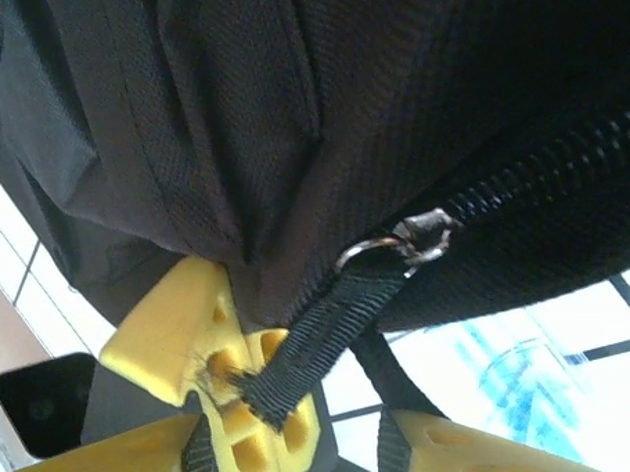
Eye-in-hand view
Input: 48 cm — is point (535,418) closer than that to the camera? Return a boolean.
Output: true
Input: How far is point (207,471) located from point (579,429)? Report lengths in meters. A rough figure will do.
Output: 0.15 m
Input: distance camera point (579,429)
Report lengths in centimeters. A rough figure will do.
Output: 19 cm
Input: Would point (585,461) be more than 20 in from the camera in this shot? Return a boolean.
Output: false
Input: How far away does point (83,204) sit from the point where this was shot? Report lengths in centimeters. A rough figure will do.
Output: 16 cm
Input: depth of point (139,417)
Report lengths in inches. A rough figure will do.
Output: 5 in
